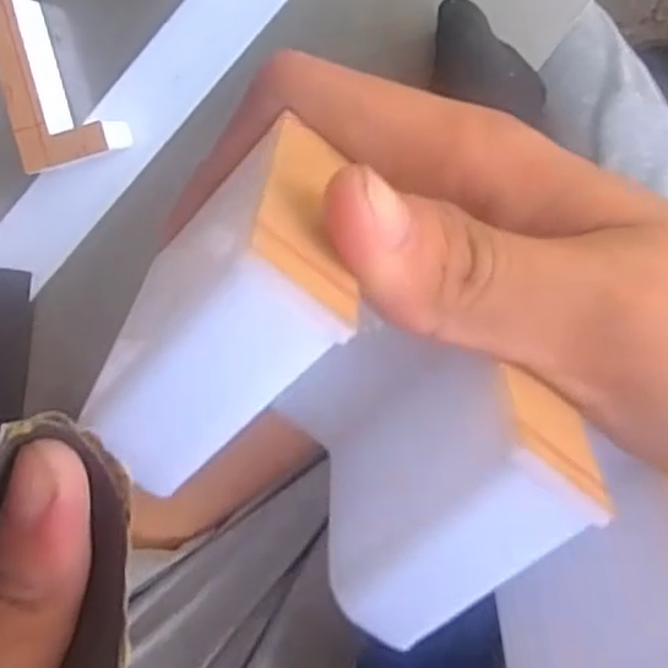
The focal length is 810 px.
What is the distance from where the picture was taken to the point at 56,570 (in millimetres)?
113

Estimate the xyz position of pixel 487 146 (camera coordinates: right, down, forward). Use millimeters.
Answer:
(27, -34, 143)

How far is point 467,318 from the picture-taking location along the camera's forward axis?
0.419ft

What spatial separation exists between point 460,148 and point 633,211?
0.099ft

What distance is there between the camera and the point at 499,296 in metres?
0.13

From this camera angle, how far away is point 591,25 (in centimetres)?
53.2

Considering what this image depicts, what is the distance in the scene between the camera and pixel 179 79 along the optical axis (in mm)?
493

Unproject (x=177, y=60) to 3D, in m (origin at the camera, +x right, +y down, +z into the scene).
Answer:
(-0.101, -0.176, 0.490)

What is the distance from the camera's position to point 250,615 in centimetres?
49.4

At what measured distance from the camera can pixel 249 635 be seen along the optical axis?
49.3 centimetres

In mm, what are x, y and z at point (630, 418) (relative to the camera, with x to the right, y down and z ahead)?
(48, 12, 142)

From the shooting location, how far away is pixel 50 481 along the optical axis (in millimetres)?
110

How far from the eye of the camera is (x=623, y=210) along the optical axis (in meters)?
0.14
